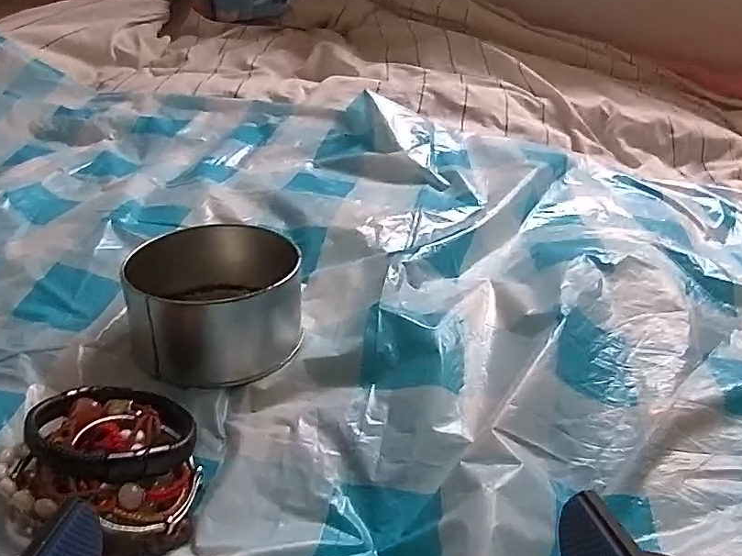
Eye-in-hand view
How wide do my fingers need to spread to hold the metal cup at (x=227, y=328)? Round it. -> 0.09 m.
